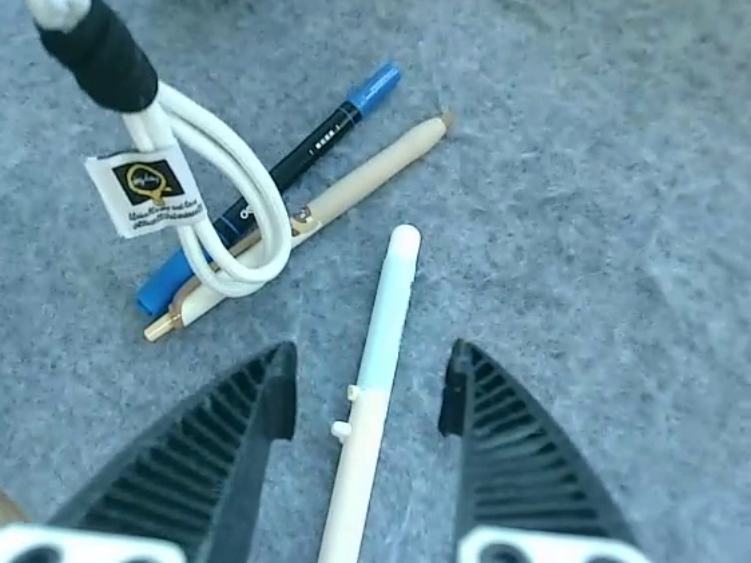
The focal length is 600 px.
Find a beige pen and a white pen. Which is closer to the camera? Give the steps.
Beige pen: at (378, 165), depth ≈ 23.1 cm
White pen: at (392, 298), depth ≈ 21.0 cm
Comparison: 21.0 < 23.1
Answer: white pen
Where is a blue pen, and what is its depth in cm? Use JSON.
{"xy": [324, 138], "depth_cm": 24.0}
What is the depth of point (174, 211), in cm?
17.4
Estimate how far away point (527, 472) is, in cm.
8.9
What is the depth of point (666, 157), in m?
0.225
